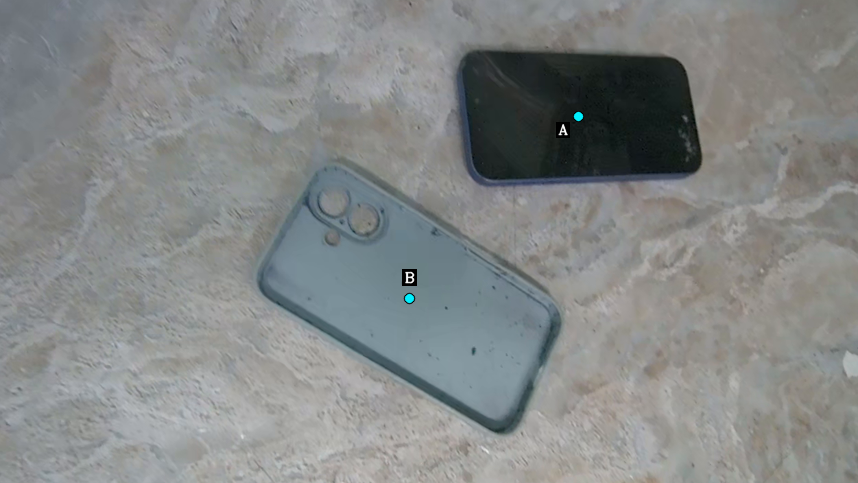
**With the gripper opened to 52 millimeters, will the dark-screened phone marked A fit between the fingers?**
No

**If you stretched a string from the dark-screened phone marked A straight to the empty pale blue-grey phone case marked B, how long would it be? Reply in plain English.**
The estimated distance from the empty pale blue-grey phone case marked B to the dark-screened phone marked A is 140 millimeters.

